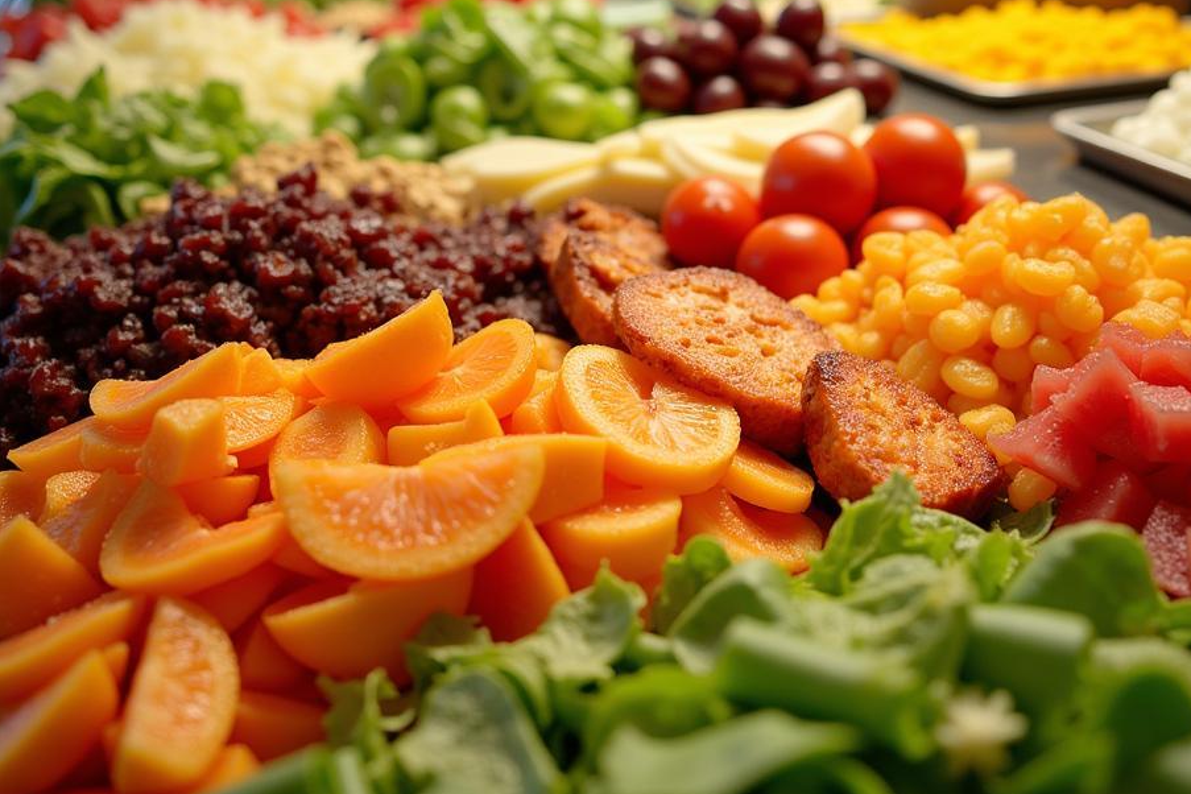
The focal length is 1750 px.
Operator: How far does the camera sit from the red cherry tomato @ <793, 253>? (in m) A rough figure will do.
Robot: 0.50
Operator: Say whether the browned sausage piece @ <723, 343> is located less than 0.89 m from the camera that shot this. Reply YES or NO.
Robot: YES
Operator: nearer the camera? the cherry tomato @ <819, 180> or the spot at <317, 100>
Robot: cherry tomato @ <819, 180>
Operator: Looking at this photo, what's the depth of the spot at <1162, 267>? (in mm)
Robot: 454
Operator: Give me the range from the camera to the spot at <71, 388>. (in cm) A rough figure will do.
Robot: 44
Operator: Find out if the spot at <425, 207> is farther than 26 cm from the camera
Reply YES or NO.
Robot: YES
